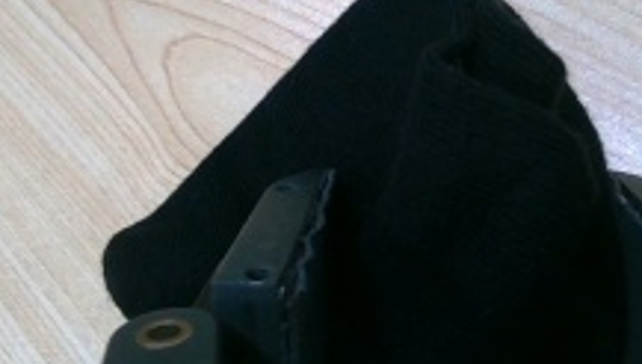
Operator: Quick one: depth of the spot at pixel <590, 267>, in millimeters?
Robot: I'd say 85 millimeters.
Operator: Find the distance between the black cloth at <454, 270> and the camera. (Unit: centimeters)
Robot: 8.6 centimeters, roughly.
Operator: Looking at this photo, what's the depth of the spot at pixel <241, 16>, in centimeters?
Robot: 15.8 centimeters, roughly.
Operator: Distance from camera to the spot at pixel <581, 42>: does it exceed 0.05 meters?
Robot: Yes.
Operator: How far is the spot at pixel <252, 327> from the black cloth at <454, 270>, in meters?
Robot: Best guess: 0.029 meters.
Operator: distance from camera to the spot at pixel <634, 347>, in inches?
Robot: About 3.1 inches from the camera.
